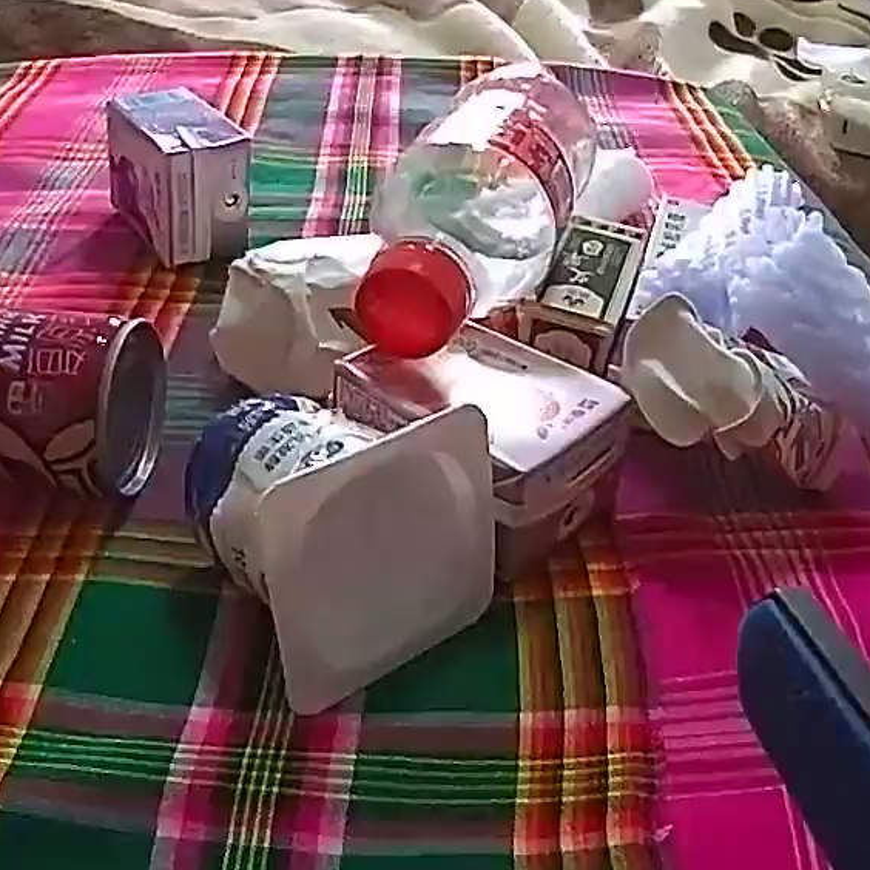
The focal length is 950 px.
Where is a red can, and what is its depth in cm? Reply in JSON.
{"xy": [45, 400], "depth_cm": 24.3}
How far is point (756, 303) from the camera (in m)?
0.246
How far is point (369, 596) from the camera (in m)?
0.207
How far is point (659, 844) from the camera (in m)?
0.173
